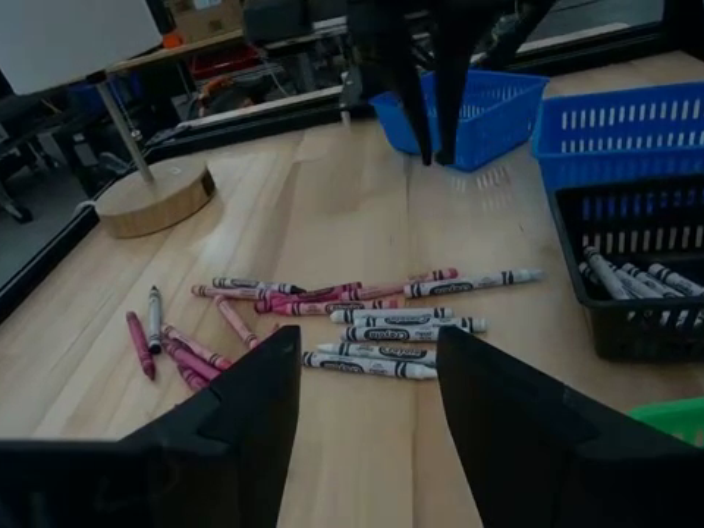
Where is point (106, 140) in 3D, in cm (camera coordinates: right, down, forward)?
(-142.8, -72.0, 268.7)

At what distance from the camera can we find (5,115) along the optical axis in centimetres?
285.5

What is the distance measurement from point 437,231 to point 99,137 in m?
2.817

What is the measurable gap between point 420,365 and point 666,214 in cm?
17.5

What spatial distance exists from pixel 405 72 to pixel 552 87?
41.4cm

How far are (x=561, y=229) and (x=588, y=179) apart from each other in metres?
0.086

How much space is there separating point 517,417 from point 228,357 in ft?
0.910

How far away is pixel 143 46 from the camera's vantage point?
0.460 metres

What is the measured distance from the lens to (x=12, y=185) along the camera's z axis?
3551mm

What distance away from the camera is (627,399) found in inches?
9.28

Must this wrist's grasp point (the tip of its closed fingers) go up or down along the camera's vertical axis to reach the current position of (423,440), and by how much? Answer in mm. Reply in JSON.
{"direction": "down", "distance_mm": 69}

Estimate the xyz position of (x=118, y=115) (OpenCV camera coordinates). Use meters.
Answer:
(-0.254, -0.161, 0.502)

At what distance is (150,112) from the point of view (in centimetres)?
275.6

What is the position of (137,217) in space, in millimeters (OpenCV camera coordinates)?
(-233, -50, 504)

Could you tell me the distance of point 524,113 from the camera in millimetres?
457

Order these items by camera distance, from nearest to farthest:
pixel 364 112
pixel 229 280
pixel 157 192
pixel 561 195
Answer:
1. pixel 561 195
2. pixel 229 280
3. pixel 157 192
4. pixel 364 112

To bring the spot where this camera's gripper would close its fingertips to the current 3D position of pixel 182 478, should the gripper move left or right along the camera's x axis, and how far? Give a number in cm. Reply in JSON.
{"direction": "left", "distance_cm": 1.9}

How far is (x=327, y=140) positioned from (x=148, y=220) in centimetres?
25.0

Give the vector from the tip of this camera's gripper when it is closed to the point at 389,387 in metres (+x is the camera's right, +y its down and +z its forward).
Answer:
(0.016, 0.051, 0.163)

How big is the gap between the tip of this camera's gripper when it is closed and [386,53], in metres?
0.185

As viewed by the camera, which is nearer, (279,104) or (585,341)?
(585,341)

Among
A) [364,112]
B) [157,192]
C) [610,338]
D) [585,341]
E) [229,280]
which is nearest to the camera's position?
[610,338]

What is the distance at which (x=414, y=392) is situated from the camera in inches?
10.51

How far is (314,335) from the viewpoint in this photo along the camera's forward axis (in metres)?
0.322

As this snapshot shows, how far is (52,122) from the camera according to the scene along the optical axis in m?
2.928

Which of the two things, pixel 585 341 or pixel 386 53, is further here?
pixel 585 341

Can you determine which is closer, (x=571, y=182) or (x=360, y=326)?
(x=360, y=326)
